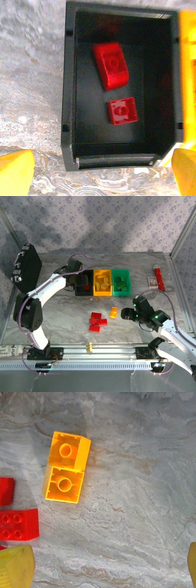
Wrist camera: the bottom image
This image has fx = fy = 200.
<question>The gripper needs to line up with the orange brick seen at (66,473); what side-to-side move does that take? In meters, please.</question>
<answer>0.042 meters left</answer>
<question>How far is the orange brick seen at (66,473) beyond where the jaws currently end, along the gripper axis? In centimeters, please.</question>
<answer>10.8 centimeters</answer>
